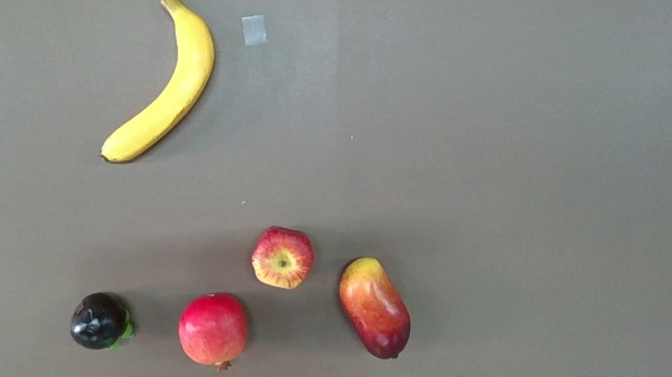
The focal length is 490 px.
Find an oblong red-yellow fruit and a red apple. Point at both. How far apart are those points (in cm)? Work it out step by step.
Oblong red-yellow fruit: at (376, 311), depth ~ 53.0 cm
Red apple: at (285, 254), depth ~ 51.4 cm
Difference in the image plane ~ 11.8 cm
Depth difference = 53.0 - 51.4 = 1.6 cm
Distance = sqrt(difference in the image plane**2 + depth difference**2) = sqrt(11.8**2 + 1.6**2) = 11.9 cm
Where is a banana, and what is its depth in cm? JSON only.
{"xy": [142, 130], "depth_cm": 51.7}
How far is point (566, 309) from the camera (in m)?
0.591
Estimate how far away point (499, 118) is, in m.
0.553
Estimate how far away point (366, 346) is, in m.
0.554
